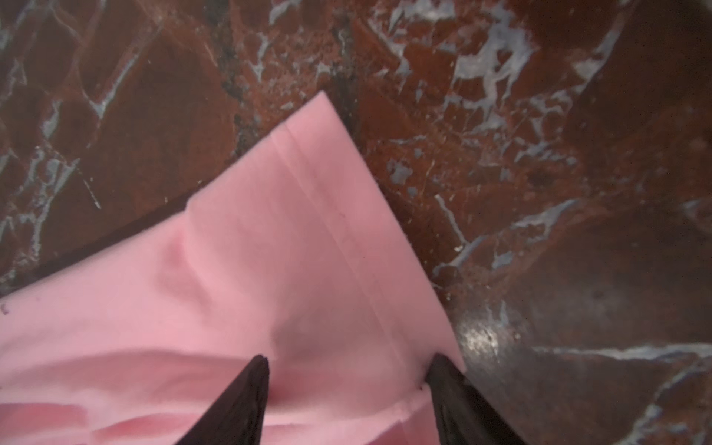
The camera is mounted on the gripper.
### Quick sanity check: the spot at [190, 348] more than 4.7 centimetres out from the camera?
Yes

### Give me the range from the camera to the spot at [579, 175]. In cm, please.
8.6 centimetres

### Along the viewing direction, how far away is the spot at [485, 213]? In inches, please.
3.6 inches

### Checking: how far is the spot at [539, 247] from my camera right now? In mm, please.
89 millimetres

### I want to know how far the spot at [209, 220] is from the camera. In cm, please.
10.0 centimetres

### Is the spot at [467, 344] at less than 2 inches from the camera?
No

